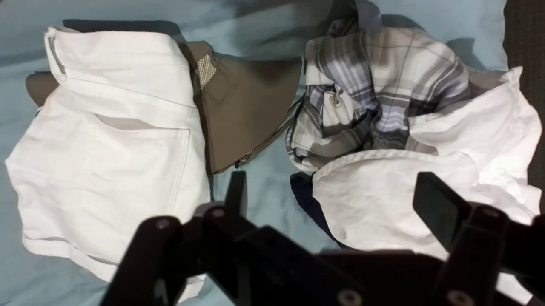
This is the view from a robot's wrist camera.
whats closer to the camera pixel (73, 36) or pixel (271, 223)
a: pixel (73, 36) b: pixel (271, 223)
a
whats closer to the camera pixel (225, 156) or pixel (412, 56)
a: pixel (225, 156) b: pixel (412, 56)
b
whats closer to the camera pixel (270, 214) or pixel (364, 18)
a: pixel (364, 18) b: pixel (270, 214)
a
Please determine how far apart pixel (270, 214) and pixel (271, 223) are.
15 mm
